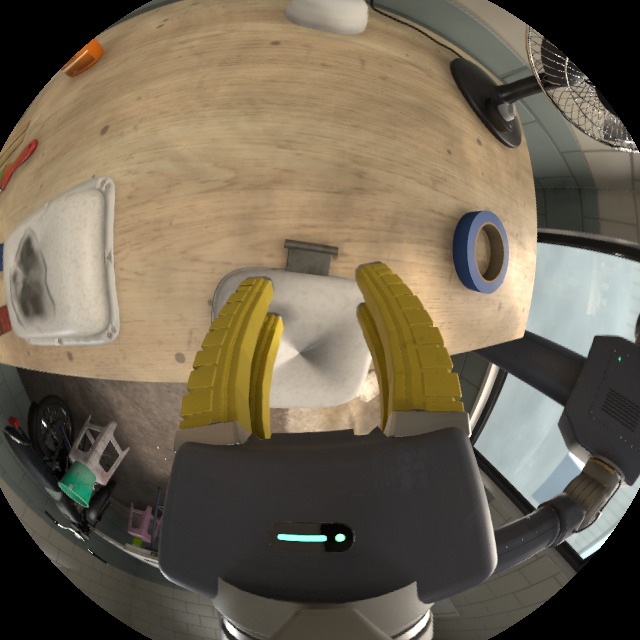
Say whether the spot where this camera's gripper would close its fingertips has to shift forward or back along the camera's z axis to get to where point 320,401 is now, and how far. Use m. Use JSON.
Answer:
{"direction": "forward", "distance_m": 0.078}

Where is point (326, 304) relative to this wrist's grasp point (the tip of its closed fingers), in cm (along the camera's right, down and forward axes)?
(0.8, -0.1, 4.8)

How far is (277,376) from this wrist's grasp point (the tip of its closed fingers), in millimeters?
96

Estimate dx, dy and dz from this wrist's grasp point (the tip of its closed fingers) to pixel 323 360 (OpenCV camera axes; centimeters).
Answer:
(0.6, 5.2, 6.3)

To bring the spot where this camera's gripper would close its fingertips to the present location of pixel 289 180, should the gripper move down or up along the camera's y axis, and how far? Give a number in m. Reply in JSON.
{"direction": "up", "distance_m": 0.112}

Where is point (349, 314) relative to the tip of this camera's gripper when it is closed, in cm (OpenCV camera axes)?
(3.0, 0.8, 5.6)

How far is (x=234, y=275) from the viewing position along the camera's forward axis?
174 millimetres

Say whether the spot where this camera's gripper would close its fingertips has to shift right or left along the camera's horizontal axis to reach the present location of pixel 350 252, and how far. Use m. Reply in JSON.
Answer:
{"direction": "right", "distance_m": 0.031}

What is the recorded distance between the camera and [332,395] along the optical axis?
22.5 centimetres

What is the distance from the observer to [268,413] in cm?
10.5

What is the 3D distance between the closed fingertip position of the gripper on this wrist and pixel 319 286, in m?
0.04

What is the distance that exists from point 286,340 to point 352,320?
0.06m

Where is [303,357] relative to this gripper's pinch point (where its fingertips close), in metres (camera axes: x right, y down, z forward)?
(-0.013, 0.048, 0.057)

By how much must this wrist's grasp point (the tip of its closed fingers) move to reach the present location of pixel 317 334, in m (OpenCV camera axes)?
(0.000, 0.026, 0.054)

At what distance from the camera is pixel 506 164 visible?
0.691 ft

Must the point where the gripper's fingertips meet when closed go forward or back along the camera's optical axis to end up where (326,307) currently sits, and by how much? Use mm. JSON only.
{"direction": "forward", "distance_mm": 48}

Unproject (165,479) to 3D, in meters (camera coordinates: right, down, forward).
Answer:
(-1.441, 1.488, 1.274)

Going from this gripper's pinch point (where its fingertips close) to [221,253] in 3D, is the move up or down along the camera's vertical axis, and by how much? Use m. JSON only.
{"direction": "up", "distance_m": 0.046}

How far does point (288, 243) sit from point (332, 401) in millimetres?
168

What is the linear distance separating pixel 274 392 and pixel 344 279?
0.428 ft
